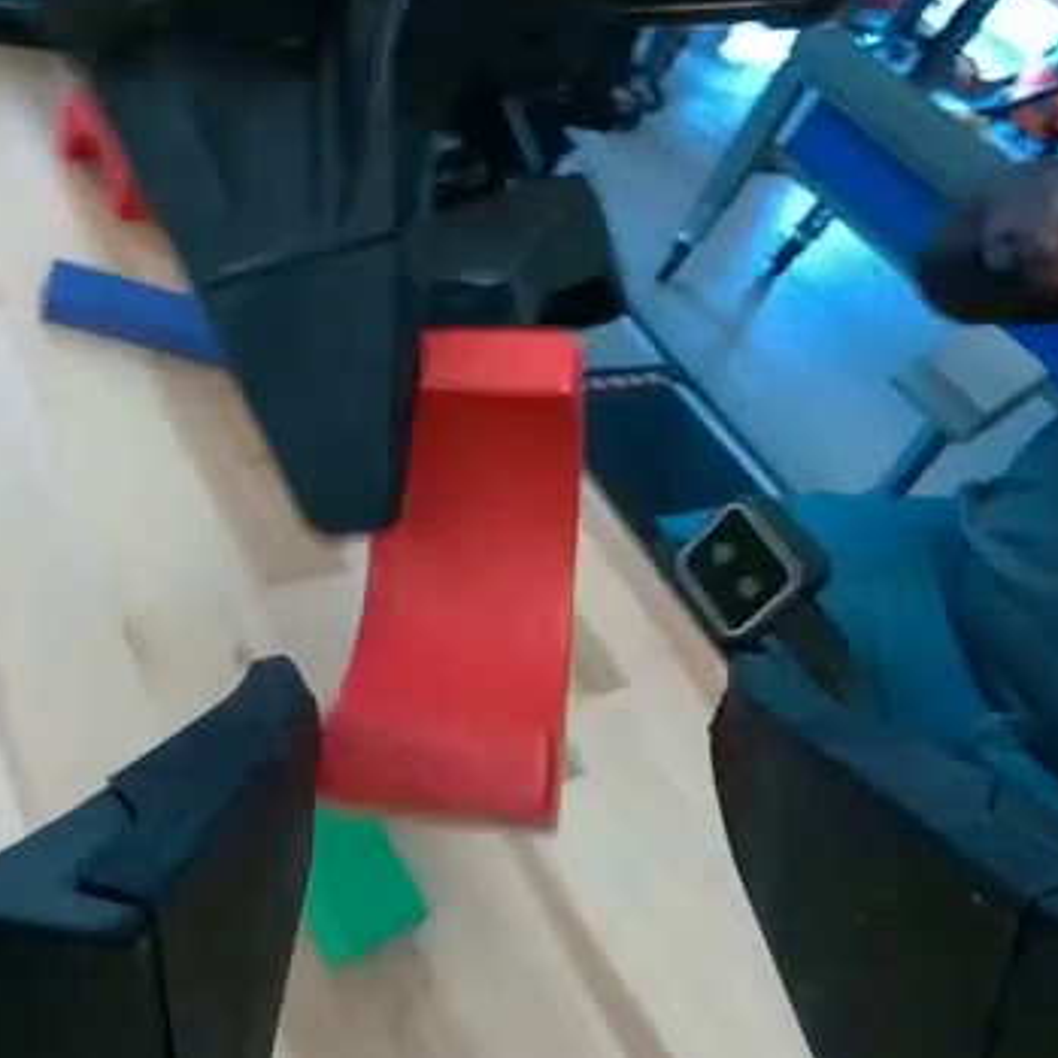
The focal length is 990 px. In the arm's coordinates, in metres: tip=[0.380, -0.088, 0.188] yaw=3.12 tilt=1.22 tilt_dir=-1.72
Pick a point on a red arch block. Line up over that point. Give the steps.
Red arch block: at (450, 713)
Where the gripper would land: (497, 735)
Offset right in the image ≈ -0.005 m
Offset up in the image ≈ 0.003 m
Image right, in the arm's axes = (cos(yaw), sin(yaw)) = (cos(3.12), sin(3.12)) = (-1.000, 0.022)
Image up, in the arm's axes = (-sin(yaw), cos(yaw)) = (-0.022, -1.000)
Move = offset right × image right + offset up × image up = -0.005 × (-1.000, 0.022) + 0.003 × (-0.022, -1.000) = (0.005, -0.003) m
Goal = tip + move = (0.380, -0.088) + (0.005, -0.003) = (0.385, -0.091) m
Length of the move = √(0.005² + (-0.003)²) = 0.006 m
Lined up before the move (within 0.02 m)? 0.006 < 0.02, so yes
